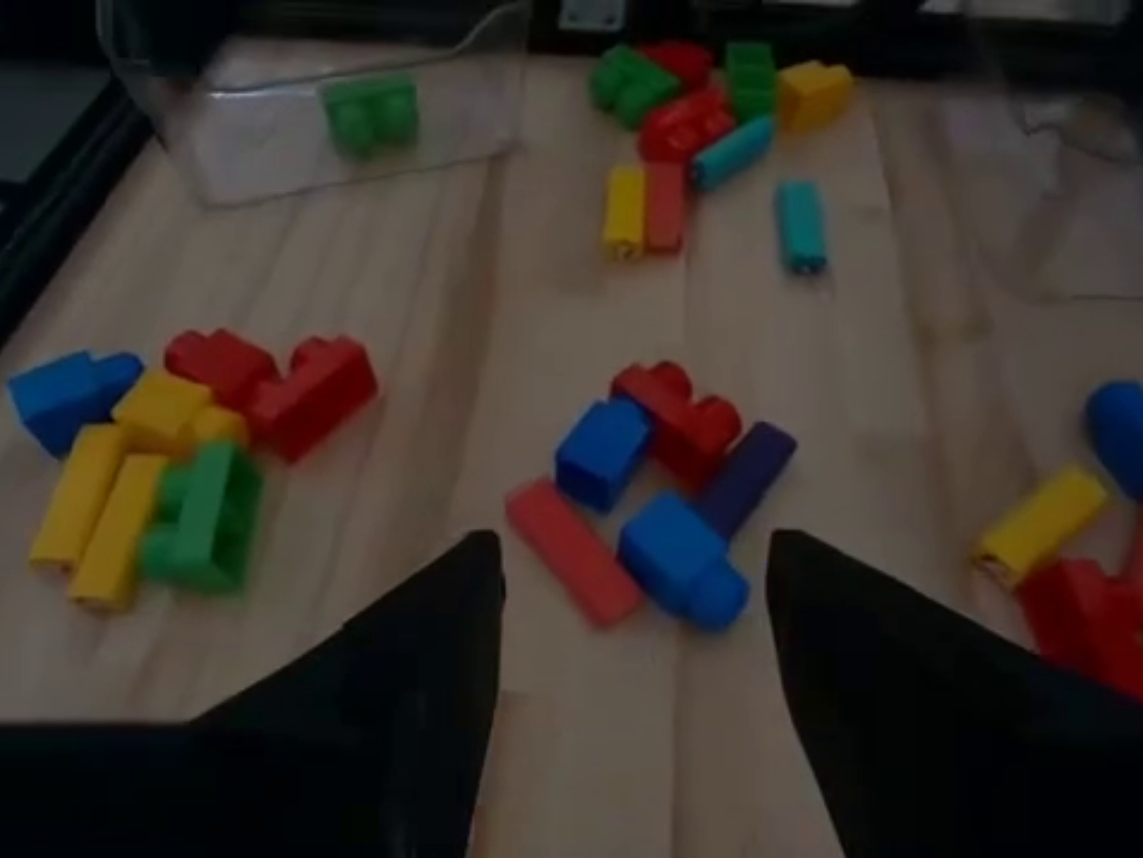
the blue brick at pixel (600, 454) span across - 35 mm.
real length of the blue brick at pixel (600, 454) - 55 mm.
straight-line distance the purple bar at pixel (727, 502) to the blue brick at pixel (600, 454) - 65 mm.
